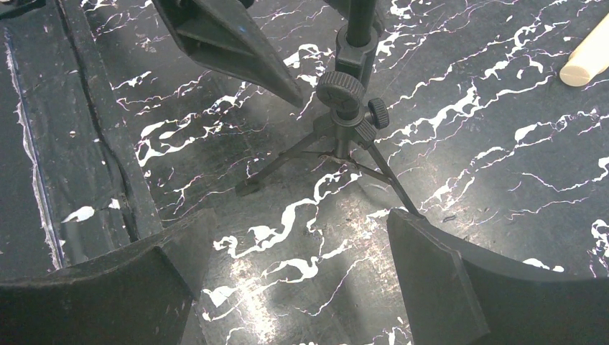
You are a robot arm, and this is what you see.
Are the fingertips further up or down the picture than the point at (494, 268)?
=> In the picture, the fingertips appear further up.
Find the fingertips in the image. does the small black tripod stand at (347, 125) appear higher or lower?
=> The small black tripod stand at (347, 125) is higher in the image.
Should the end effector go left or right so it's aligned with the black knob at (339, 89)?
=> I'd say right.
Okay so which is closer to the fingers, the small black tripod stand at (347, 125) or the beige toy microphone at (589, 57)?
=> It would be the small black tripod stand.
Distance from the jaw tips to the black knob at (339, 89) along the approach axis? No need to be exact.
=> About 56 mm.
